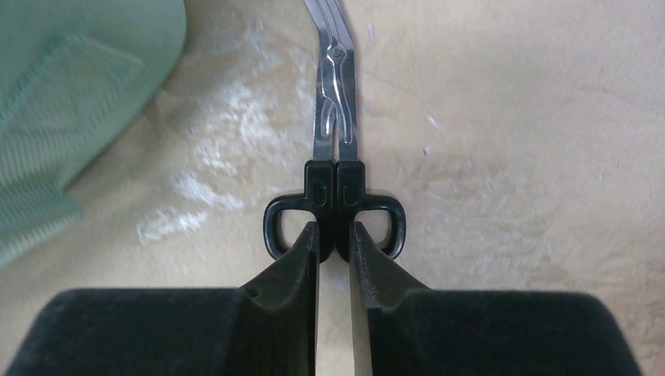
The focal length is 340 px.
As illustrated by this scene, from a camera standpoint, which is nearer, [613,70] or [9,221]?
[9,221]

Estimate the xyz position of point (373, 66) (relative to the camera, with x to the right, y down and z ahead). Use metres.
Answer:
(0.014, -0.052, 0.138)

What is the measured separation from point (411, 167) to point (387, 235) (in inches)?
1.28

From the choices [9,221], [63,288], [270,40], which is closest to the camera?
[9,221]

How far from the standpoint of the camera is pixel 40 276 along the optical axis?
0.15m

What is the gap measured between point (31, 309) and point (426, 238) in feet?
0.61

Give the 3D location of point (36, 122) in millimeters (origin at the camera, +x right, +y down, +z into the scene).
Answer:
(-78, -18, 87)

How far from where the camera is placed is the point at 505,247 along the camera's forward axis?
0.16m

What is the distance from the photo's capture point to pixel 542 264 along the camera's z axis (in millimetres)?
162

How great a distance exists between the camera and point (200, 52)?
0.14m

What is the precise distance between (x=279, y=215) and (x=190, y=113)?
56mm

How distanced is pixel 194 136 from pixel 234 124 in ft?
0.06

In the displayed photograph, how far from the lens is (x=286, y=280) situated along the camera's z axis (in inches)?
3.30

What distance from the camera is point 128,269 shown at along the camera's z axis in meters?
0.15

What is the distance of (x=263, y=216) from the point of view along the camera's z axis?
0.495 ft

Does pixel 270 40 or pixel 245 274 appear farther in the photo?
pixel 245 274

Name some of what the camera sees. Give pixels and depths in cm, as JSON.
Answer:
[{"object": "bandage scissors", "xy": [336, 134], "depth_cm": 14.4}]

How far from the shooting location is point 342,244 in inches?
5.95
